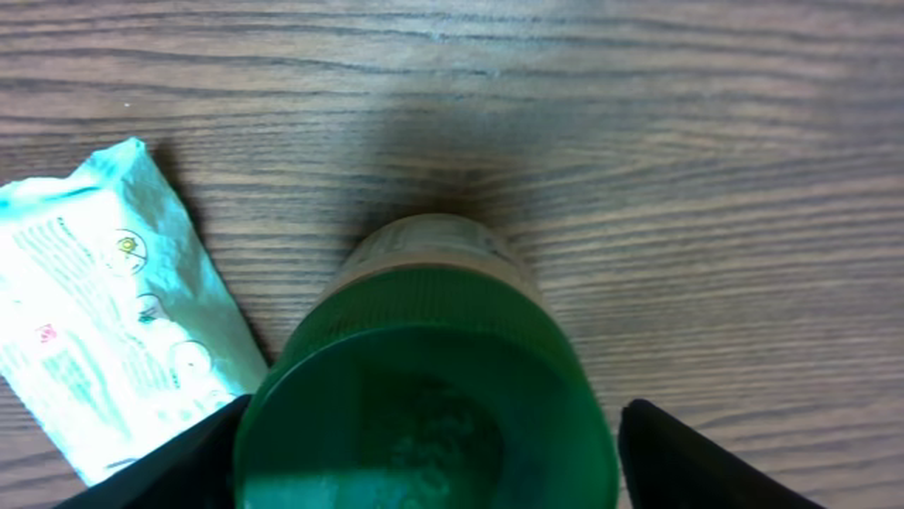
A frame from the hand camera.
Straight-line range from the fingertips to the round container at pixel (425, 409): 2 centimeters.
